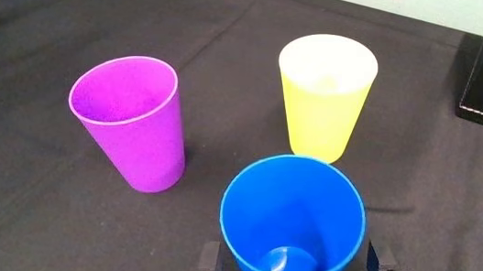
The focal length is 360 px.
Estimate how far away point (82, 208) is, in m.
0.255
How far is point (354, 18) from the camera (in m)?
0.431
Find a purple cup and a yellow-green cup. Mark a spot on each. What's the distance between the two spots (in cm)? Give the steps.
Purple cup: at (125, 101), depth: about 25.5 cm
Yellow-green cup: at (328, 70), depth: about 27.0 cm
Offset across the image: about 14.8 cm
Depth offset = 27.0 - 25.5 = 1.5 cm
Distance = sqrt(offset across the image^2 + depth offset^2) = sqrt(14.8^2 + 1.5^2) = 14.9 cm
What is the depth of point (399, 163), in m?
0.284
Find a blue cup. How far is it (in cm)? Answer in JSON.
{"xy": [293, 216], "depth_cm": 21.1}
